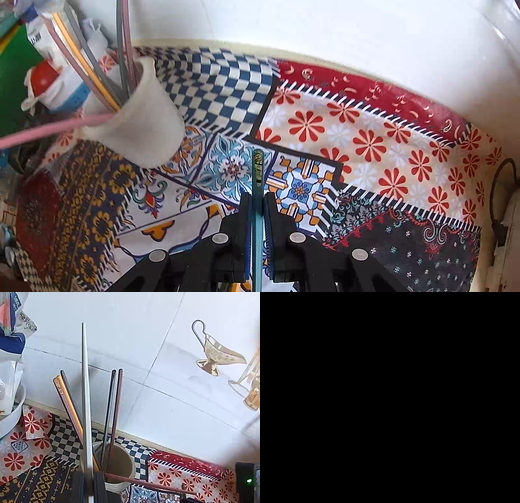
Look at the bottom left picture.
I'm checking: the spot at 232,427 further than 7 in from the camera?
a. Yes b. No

a.

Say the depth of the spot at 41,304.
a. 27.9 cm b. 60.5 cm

a.

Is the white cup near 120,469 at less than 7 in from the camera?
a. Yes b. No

b.

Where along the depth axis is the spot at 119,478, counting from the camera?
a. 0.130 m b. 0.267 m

b.

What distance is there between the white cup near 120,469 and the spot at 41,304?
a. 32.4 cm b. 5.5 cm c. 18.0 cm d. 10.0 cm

a.

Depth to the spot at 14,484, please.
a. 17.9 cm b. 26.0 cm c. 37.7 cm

b.

